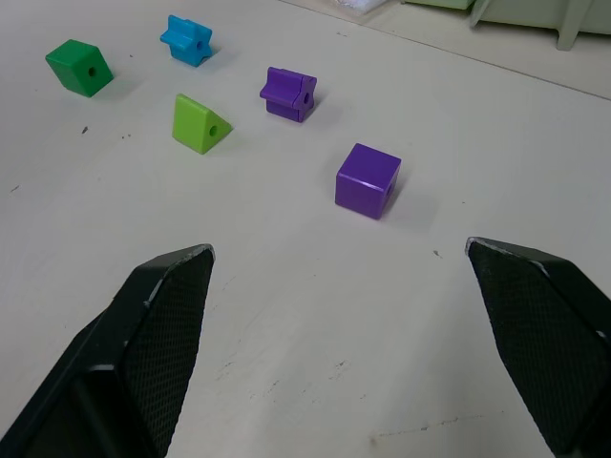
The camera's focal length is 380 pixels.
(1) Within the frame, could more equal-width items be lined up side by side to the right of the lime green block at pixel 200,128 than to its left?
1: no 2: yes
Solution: 2: yes
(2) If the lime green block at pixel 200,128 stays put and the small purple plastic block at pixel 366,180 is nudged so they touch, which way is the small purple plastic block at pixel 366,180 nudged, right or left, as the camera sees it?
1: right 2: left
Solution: 2: left
